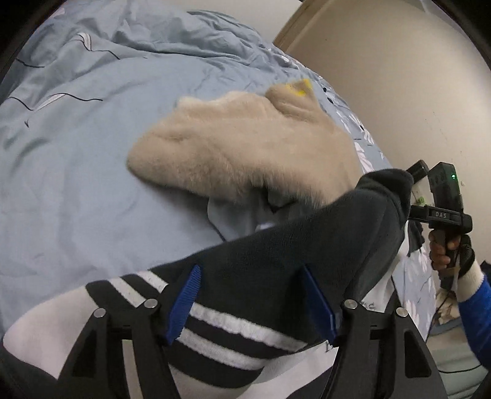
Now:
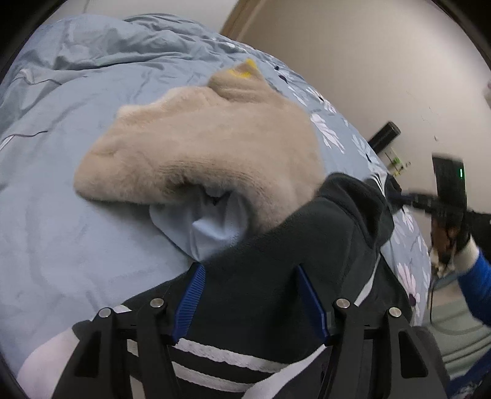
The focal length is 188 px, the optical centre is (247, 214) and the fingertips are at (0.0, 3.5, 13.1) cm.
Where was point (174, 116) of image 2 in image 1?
[235, 119]
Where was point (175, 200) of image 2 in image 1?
[245, 200]
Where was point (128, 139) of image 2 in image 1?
[199, 130]
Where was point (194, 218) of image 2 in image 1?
[253, 221]
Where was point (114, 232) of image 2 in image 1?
[163, 216]
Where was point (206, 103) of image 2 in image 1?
[265, 113]
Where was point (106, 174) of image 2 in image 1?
[173, 159]
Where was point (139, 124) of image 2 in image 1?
[202, 118]
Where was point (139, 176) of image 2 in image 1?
[213, 170]
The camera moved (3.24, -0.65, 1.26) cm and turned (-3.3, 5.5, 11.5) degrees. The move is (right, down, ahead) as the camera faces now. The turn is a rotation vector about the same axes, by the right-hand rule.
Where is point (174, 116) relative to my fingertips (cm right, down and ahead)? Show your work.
Same point in image 1: (235, 119)
Lens distortion: too large to triangulate
Estimated depth ≈ 21.6 cm
Right of the camera ≈ -10.0 cm
Down from the camera ≈ -13.3 cm
Offset = (right, down, depth) − fingertips = (-10.0, -13.3, 21.6) − (0.0, 3.5, 13.1) = (-10.0, -16.8, 8.5) cm
Between the fingers? no
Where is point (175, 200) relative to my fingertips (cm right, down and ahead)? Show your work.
Same point in image 1: (245, 200)
Lens distortion: small
Corrected for the turn = (245, 200) rotated by (3.3, -5.5, -11.5) degrees = (223, 192)
Parallax in x = 223 − 175 = 48 px
Pixels from centre = 223 − 247 = -24 px
Depth = (focal length × move right − pixels from centre × move ahead) / parallax = (188 × 3.24 − (-24) × 1.26) / 48 = (609.12 − (-30.24)) / 48 = 639.36 / 48 = 13.3 cm
Right of the camera ≈ -5.3 cm
Down from the camera ≈ -1.1 cm
Offset = (right, down, depth) − fingertips = (-5.3, -1.1, 13.3) − (0.0, 3.5, 13.1) = (-5.3, -4.6, 0.2) cm
Between the fingers? no
